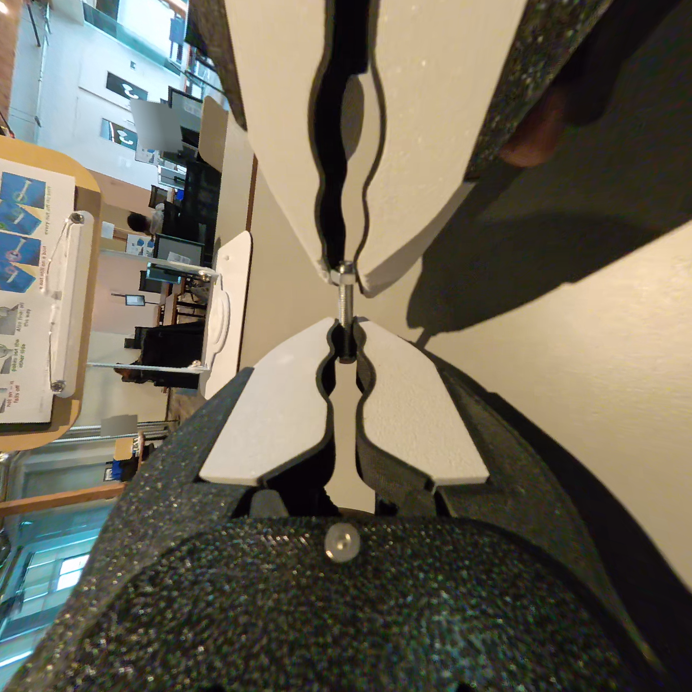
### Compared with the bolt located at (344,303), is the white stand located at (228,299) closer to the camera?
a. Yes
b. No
b.

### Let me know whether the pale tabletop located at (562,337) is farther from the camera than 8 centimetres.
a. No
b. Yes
b.

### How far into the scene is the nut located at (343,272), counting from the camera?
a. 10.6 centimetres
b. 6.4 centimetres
a.

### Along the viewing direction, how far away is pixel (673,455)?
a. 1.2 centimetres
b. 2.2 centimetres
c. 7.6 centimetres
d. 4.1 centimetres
c.

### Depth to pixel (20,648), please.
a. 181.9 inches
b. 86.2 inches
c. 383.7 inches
a.

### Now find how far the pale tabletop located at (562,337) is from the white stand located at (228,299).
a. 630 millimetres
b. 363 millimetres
b.

